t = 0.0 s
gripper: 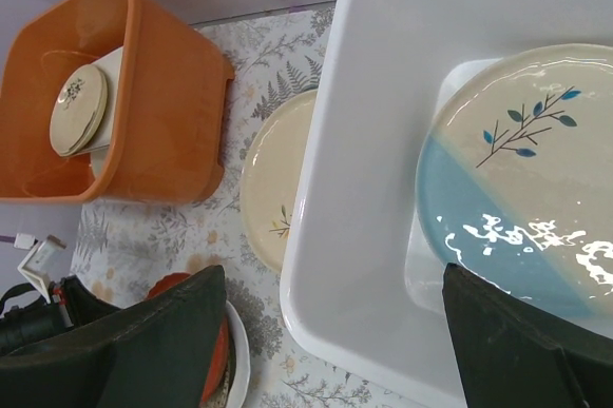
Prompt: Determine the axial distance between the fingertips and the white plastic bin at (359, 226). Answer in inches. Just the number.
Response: 4.9

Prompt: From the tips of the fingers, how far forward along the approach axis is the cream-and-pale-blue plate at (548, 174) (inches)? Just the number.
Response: 5.8

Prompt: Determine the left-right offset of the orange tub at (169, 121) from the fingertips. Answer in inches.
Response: 8.0 left

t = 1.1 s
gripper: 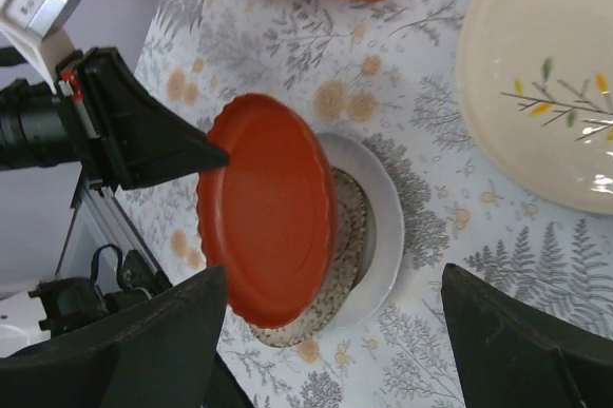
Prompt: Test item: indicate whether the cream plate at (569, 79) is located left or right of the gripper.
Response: right

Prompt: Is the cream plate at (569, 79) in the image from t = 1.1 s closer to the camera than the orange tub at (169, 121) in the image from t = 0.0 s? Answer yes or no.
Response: Yes.

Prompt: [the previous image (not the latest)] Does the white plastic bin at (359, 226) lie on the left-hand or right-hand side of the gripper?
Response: right

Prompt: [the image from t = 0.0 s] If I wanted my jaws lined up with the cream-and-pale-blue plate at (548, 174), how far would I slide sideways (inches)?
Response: 6.3 right

